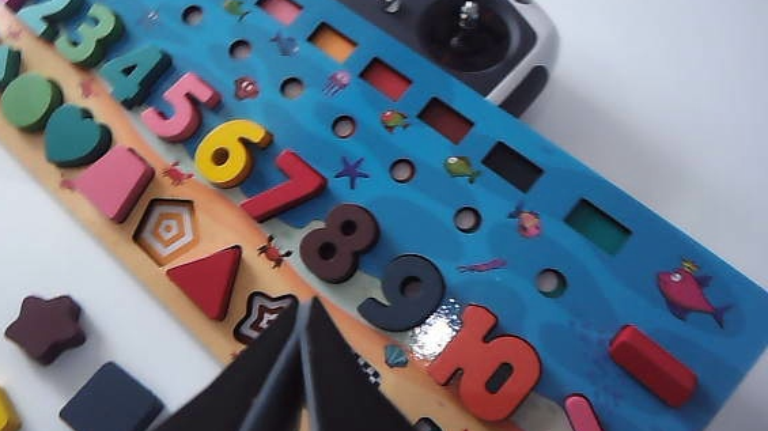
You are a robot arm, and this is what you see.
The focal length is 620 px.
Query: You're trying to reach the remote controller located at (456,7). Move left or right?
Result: Right, that's it.
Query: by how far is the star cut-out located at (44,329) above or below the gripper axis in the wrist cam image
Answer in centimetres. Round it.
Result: Offset is 10 cm down.
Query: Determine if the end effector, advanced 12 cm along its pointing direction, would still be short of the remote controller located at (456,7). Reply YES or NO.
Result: YES
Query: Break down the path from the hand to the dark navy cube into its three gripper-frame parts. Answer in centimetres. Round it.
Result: Estimate: 9 cm left, 12 cm down and 10 cm forward.
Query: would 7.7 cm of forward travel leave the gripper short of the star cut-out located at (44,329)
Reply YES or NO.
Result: YES
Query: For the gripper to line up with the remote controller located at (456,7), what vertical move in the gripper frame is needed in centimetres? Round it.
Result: Roughly 4 cm up.
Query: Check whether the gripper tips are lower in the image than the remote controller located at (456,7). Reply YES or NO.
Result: YES.
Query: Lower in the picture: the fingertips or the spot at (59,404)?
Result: The spot at (59,404) is lower in the picture.
